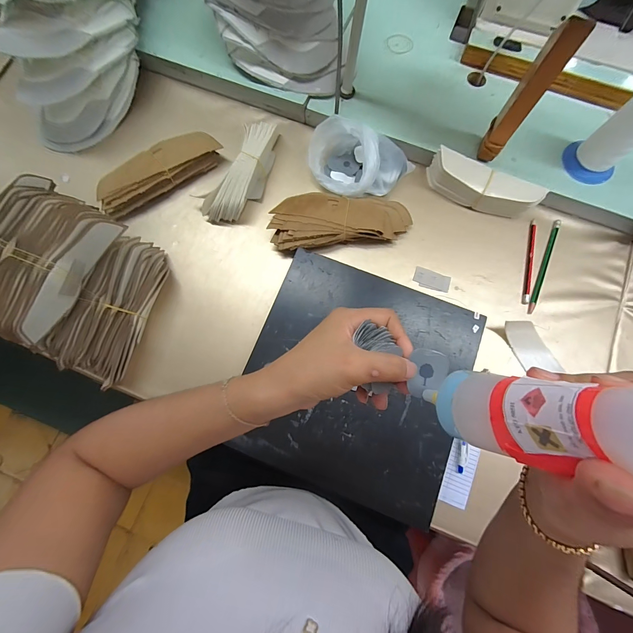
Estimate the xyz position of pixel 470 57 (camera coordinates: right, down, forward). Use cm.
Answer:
(27.0, -45.2, 53.4)

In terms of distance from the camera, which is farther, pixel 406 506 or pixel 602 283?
pixel 602 283

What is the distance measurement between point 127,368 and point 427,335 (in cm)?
43.7

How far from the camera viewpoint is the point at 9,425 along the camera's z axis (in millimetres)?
1114

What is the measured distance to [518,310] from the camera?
1.551 feet

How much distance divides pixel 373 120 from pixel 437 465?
0.550 metres

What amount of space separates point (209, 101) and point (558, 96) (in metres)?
0.581

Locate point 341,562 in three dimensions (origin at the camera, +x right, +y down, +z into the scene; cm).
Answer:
(2.0, 19.9, 24.7)

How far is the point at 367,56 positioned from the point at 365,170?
0.818 ft

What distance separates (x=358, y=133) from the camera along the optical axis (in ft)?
1.523

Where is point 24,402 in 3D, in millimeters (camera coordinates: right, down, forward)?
(-1345, 396, 1405)

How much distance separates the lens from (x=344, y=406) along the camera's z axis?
42.2cm

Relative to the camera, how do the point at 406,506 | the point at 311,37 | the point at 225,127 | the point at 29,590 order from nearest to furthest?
the point at 29,590, the point at 406,506, the point at 311,37, the point at 225,127

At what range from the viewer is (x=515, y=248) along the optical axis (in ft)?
1.633

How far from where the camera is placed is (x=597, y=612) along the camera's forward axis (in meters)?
1.205

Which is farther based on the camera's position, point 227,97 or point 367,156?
point 227,97

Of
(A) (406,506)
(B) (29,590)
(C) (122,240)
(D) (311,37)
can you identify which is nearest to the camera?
(B) (29,590)

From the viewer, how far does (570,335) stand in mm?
468

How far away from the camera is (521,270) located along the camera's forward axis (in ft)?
1.602

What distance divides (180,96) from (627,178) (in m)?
0.766

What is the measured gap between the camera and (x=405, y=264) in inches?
19.33

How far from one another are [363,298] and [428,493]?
27.5cm

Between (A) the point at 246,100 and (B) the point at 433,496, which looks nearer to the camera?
(B) the point at 433,496
